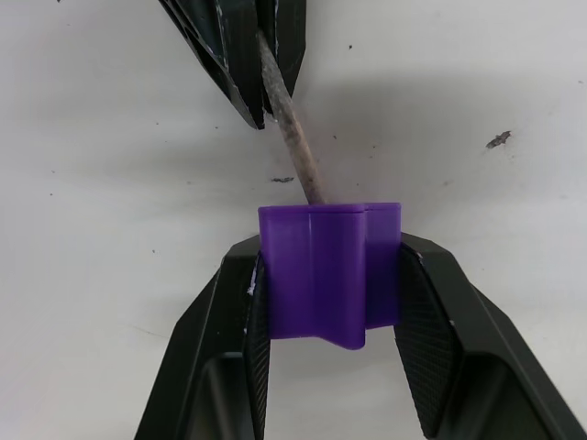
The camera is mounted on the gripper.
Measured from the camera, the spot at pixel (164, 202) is 10.0 cm away.
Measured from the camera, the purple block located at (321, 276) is 7.6 cm away.
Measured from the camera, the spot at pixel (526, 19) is 9.4 cm away.
